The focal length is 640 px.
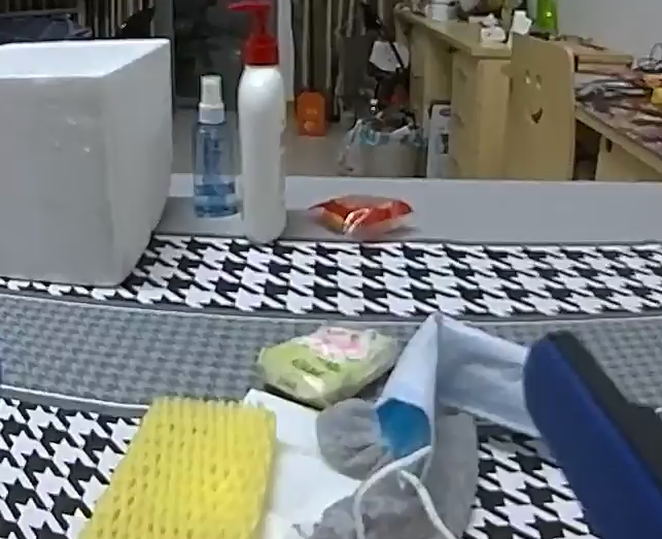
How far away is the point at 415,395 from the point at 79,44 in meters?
0.465

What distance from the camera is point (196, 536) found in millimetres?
241

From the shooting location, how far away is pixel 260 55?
1.592ft

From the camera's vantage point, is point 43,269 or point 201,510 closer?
point 201,510

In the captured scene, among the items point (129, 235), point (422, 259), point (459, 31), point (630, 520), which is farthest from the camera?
point (459, 31)

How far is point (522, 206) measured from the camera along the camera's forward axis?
625mm

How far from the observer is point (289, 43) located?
12.767ft

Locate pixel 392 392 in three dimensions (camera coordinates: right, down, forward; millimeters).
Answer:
(24, 48, 241)

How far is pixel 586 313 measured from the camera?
44.0 cm

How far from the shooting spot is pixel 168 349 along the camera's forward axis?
15.31 inches

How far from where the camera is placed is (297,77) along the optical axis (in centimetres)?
391.3

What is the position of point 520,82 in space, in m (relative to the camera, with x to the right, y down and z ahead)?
(0.448, -0.415, 1.376)

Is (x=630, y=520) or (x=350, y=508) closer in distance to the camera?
(x=630, y=520)

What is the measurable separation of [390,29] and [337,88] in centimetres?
50.0

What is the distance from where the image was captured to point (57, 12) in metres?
3.488

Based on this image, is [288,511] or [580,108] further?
[580,108]

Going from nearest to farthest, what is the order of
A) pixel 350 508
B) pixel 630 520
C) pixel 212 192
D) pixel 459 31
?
pixel 630 520, pixel 350 508, pixel 212 192, pixel 459 31

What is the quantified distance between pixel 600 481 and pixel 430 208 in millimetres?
538

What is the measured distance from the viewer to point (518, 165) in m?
1.453

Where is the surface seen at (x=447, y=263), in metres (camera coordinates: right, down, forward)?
(0.095, -0.003, 0.513)

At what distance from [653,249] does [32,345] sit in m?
0.518

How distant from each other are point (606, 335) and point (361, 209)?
0.240 m

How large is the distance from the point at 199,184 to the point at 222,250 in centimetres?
9.0
